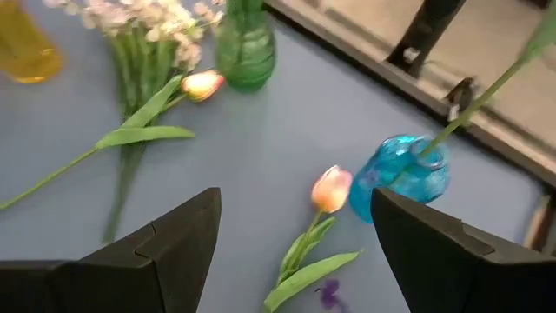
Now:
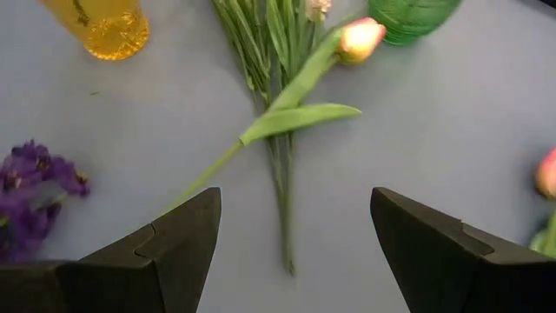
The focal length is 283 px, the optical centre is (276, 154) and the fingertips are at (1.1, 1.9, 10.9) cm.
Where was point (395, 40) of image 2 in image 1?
[236, 87]
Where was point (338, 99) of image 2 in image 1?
[184, 125]
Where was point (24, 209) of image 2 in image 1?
out of view
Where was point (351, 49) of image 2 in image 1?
[190, 90]
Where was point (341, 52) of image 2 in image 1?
[185, 92]
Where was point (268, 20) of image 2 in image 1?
[141, 68]
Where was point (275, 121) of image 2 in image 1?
[122, 135]
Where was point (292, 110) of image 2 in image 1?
[137, 128]
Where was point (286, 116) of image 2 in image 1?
[131, 132]
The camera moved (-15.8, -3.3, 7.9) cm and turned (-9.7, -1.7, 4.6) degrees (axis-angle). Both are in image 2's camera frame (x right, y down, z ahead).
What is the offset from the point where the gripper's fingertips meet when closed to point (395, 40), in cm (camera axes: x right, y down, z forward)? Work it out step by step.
Same point in image 1: (236, 87)
Lens distortion: small
Corrected for the turn = (236, 87) rotated by (9.7, 1.7, -4.6) degrees = (235, 38)
Disparity in x = 235 - 395 = -160 px
Pixels from centre = 235 - 276 = -41 px
Depth = (focal length × move right - pixels from centre × move ahead) / disparity = (283 × (-15.8) - (-41) × 7.9) / (-160) = (-4471.4 - (-323.9)) / (-160) = -4147.5 / (-160) = 25.9 cm
Right of the camera ≈ 11.1 cm
Down from the camera ≈ -10.5 cm
From the fingertips = (right, down, depth) - fingertips = (11.1, -10.5, 25.9) - (1.1, 1.9, 10.9) = (10.0, -12.4, 15.0) cm
Between the fingers? no
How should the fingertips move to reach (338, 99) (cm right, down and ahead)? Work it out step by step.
Same point in image 1: (184, 125)
Lens distortion: small
Corrected for the turn = (184, 125) rotated by (9.7, 1.7, -4.6) degrees = (187, 83)
Disparity in x = 187 - 338 = -151 px
Pixels from centre = 187 - 276 = -89 px
Depth = (focal length × move right - pixels from centre × move ahead) / disparity = (283 × (-15.8) - (-89) × 7.9) / (-151) = (-4471.4 - (-703.1)) / (-151) = -3768.3 / (-151) = 25.0 cm
Right of the camera = (x - centre x) × depth / focal length = (338 - 276) × 25.0 / 283 = 5.5 cm
Down from the camera = (y - centre y) × depth / focal length = (99 - 154) × 25.0 / 283 = -4.9 cm
From the fingertips = (right, down, depth) - fingertips = (5.5, -4.9, 25.0) - (1.1, 1.9, 10.9) = (4.4, -6.8, 14.1) cm
Between the fingers? no
